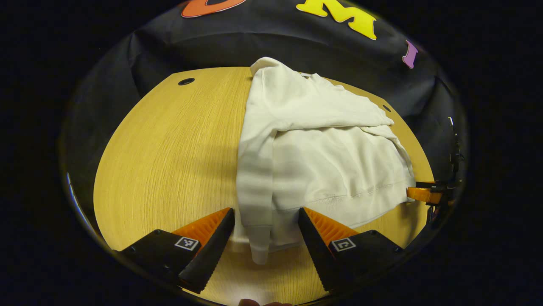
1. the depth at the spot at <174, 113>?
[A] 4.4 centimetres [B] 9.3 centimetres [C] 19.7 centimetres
[C]
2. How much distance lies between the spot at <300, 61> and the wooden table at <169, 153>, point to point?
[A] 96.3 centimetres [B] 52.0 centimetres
[B]
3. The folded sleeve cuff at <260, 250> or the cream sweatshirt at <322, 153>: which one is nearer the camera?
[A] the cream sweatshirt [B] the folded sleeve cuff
[B]
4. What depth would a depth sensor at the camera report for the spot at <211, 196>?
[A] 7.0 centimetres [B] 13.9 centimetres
[B]
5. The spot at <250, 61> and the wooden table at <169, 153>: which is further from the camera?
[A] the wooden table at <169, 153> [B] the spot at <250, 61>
[B]
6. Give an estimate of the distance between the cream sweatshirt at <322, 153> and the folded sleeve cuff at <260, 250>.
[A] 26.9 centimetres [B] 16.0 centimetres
[B]
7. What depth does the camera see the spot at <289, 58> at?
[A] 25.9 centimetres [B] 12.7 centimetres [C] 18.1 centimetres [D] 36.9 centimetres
[D]
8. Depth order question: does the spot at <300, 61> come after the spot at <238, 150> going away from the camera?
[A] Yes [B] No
[A]
